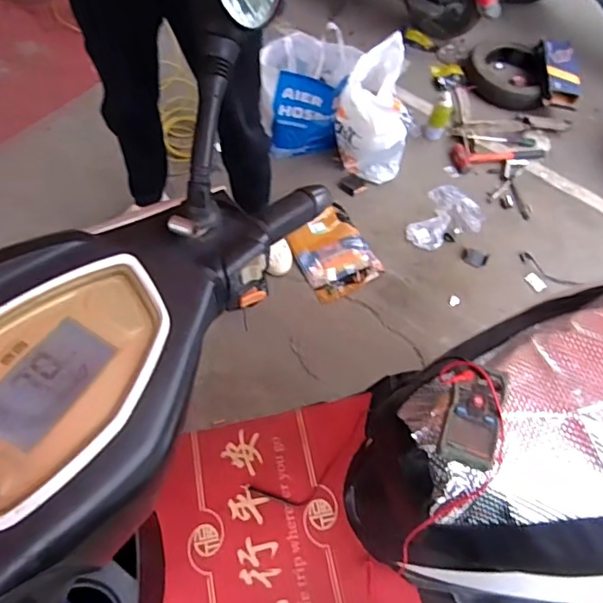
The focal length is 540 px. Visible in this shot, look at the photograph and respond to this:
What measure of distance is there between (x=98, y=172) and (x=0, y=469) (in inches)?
61.03

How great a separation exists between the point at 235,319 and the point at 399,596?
0.779 m

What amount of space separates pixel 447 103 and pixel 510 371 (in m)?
1.298

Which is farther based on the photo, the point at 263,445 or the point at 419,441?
the point at 263,445

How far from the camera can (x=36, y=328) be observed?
1.094ft

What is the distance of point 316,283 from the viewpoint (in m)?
1.544

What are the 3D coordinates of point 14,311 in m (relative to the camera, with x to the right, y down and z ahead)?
(-0.177, 0.006, 0.330)

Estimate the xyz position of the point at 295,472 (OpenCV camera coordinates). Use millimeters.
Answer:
(-10, 299, 940)

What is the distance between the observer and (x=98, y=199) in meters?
1.693

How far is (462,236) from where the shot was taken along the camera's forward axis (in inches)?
65.49

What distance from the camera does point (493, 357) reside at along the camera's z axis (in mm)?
657

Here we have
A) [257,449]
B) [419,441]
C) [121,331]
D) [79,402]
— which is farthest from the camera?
[257,449]

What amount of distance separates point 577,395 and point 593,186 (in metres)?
1.557

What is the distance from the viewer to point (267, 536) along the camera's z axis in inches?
34.96

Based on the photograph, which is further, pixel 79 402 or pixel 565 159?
pixel 565 159

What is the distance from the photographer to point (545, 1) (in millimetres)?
2047

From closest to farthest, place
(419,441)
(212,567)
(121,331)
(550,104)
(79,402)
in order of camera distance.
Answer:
(79,402), (121,331), (419,441), (212,567), (550,104)

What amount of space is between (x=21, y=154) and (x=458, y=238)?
1325 mm

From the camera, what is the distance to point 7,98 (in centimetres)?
165.3

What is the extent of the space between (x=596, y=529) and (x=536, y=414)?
0.137 metres

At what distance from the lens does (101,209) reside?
1.703 metres

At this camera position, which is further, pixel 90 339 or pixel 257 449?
pixel 257 449

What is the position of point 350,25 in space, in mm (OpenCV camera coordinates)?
(193, -1094, 2129)
